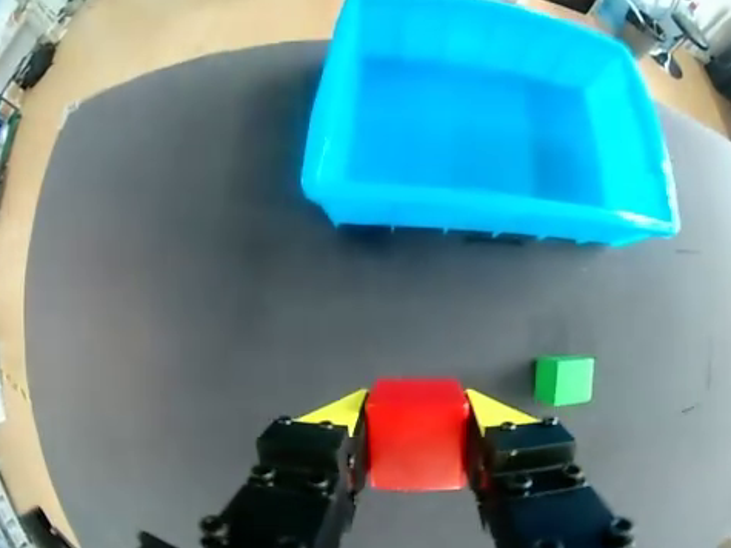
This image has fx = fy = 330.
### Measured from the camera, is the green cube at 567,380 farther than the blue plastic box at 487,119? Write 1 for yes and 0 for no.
0

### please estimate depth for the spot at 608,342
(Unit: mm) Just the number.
190

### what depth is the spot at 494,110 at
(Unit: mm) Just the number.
213

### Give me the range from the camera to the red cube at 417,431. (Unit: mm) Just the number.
87

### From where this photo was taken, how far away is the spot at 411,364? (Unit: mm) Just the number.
196

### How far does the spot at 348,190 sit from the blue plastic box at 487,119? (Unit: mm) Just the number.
145

